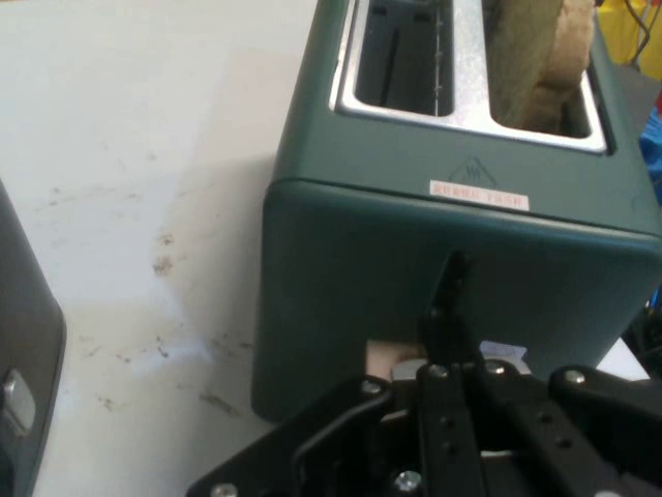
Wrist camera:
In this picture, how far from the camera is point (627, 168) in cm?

21 centimeters

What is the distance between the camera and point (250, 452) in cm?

11 centimeters

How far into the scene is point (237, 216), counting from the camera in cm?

39 centimeters

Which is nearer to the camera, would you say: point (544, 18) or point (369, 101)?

point (544, 18)

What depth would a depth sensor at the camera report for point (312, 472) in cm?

12 centimeters

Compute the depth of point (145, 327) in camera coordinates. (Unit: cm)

33 centimeters

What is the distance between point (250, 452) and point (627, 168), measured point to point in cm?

16 centimeters

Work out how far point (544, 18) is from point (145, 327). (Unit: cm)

24 centimeters

